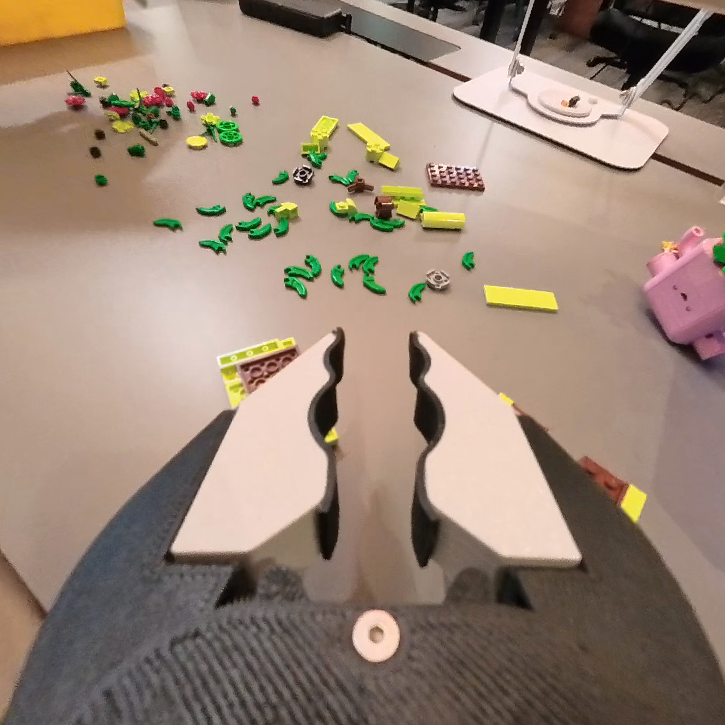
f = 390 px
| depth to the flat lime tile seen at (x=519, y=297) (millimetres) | 253 |
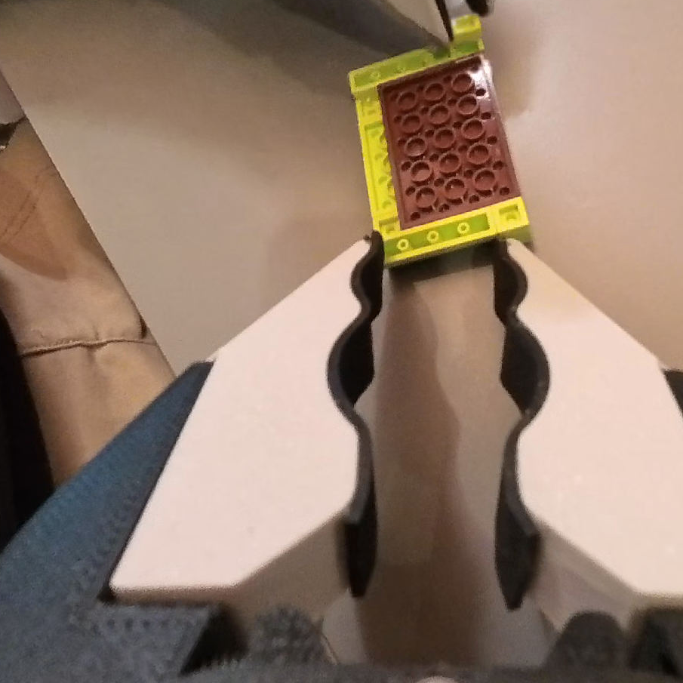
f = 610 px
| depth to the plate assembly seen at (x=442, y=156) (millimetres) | 156 |
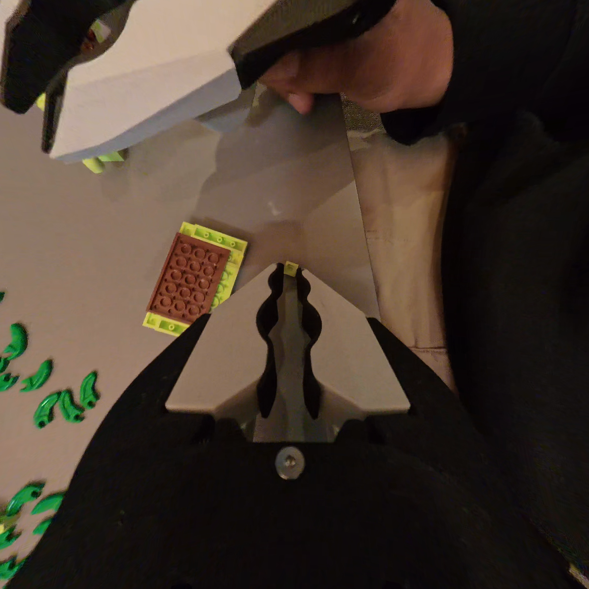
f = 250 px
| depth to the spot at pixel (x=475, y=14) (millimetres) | 106 |
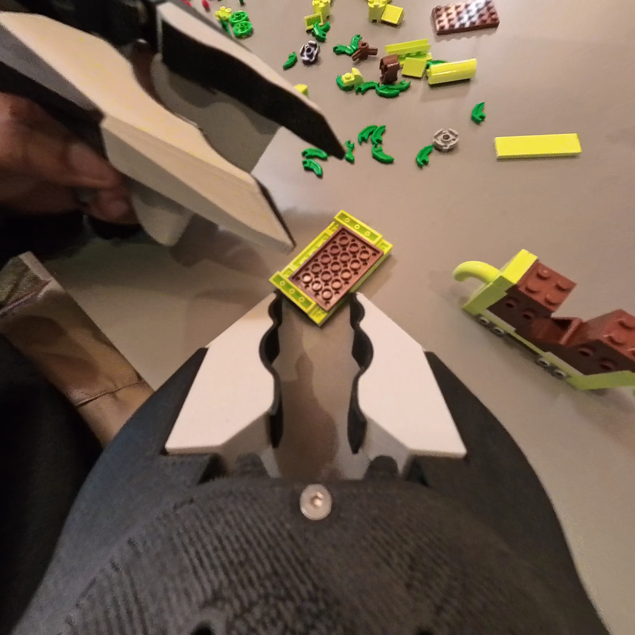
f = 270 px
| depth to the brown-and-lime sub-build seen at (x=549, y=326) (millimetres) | 128 |
